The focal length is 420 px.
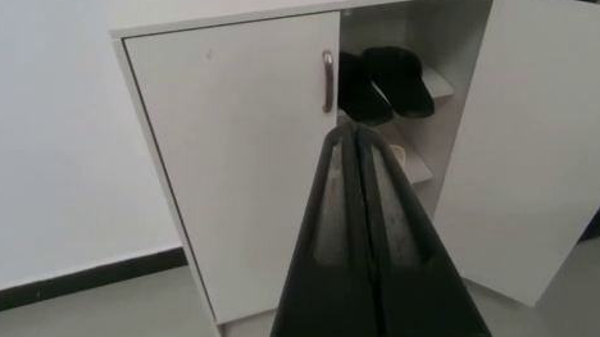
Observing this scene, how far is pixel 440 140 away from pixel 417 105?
149mm

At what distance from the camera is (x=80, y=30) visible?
0.65 meters

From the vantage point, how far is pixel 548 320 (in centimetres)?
95.2

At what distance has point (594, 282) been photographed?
101.7 centimetres

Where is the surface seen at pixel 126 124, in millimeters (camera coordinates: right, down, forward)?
(-310, -79, 770)

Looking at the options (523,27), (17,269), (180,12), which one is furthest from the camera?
(17,269)

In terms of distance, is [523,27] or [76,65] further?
[76,65]

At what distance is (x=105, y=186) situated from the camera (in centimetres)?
84.7

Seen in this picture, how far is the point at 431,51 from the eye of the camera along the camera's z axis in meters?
0.72

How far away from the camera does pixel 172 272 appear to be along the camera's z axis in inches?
40.77

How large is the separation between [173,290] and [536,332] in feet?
2.75

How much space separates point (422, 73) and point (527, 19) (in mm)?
219

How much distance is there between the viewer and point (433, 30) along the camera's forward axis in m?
0.70

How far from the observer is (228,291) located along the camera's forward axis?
731 mm

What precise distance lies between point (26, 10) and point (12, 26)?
0.106 ft

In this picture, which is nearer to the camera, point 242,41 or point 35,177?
point 242,41

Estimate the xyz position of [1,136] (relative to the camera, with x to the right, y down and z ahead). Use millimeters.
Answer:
(-496, -54, 725)

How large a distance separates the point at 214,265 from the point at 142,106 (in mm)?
313

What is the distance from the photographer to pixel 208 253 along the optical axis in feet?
2.11

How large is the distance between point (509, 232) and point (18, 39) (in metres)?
0.85

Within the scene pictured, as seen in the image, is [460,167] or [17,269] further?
[17,269]

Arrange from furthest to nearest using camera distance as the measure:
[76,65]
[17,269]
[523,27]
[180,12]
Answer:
[17,269] > [76,65] > [523,27] > [180,12]

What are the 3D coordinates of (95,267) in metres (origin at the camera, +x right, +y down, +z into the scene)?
(-0.459, 0.222, 0.979)
